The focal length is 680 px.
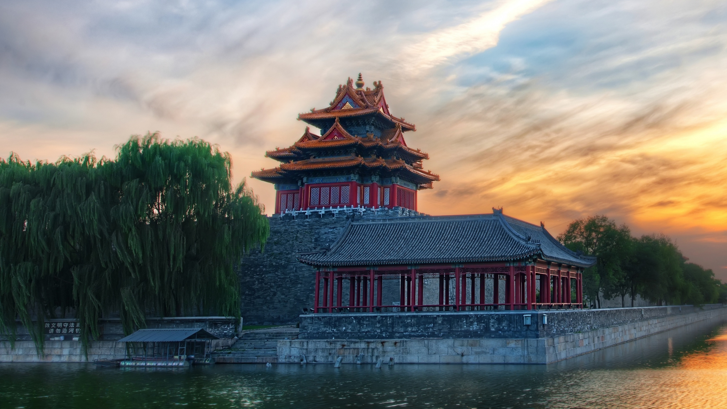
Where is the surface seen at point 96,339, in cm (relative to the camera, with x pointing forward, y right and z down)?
(3148, -1228, 622)

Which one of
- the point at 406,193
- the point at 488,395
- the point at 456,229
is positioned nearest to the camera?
the point at 488,395

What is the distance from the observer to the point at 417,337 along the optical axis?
29.3 metres

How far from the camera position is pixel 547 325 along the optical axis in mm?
28328

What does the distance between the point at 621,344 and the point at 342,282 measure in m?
16.8

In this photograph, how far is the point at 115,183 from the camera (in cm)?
3197

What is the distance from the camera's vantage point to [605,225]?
2074 inches

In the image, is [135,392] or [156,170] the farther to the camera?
[156,170]

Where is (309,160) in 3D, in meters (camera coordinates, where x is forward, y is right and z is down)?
(50.88, -4.05, -3.27)

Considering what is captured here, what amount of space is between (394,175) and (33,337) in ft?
87.8

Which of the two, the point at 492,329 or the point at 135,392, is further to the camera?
the point at 492,329

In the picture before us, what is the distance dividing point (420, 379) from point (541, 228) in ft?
55.1

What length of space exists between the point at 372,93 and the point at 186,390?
3698 centimetres

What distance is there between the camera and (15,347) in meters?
32.3

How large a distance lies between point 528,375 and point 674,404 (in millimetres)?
5800

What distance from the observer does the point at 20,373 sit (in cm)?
2759

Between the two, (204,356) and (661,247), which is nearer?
(204,356)

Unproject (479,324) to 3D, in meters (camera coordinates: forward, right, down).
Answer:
(28.64, 4.85, 5.04)

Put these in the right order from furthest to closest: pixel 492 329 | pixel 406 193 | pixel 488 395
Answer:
pixel 406 193, pixel 492 329, pixel 488 395

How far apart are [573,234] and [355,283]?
23917mm

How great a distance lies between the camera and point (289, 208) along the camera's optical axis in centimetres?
5378

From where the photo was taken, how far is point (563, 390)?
70.0 ft

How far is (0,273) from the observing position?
1209 inches
